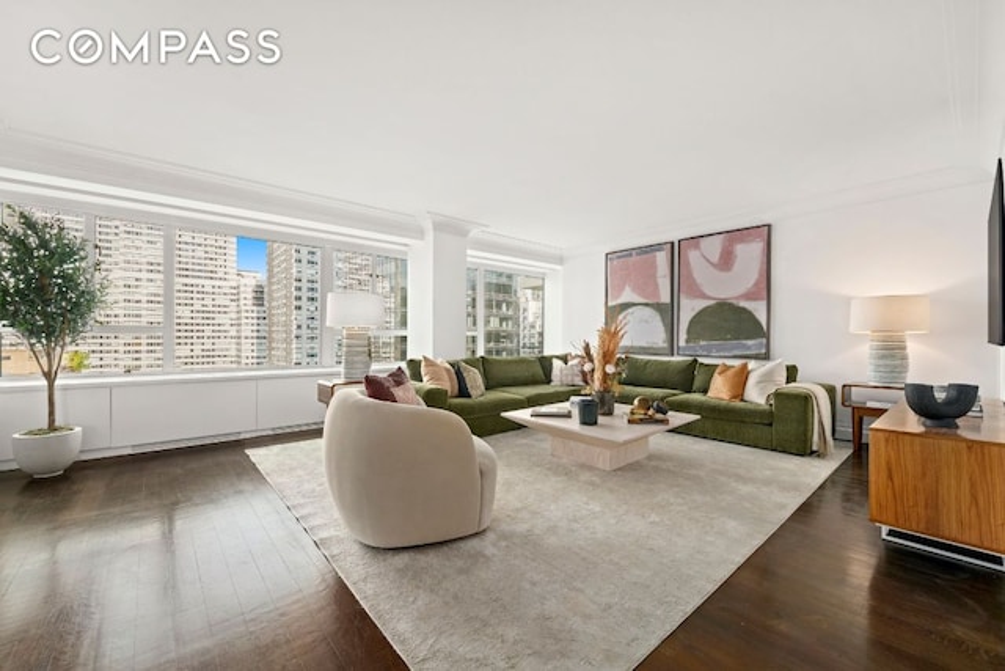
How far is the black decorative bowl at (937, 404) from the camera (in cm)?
224.2
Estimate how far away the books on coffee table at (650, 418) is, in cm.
344.9
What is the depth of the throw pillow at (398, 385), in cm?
269.7
